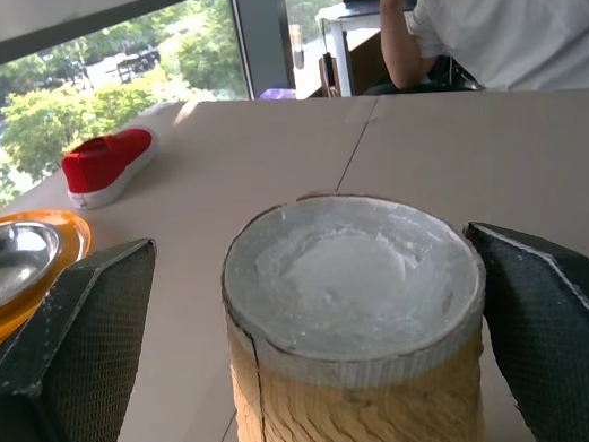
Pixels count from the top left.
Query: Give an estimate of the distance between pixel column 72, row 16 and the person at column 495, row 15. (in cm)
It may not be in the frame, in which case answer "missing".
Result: 80.9 cm
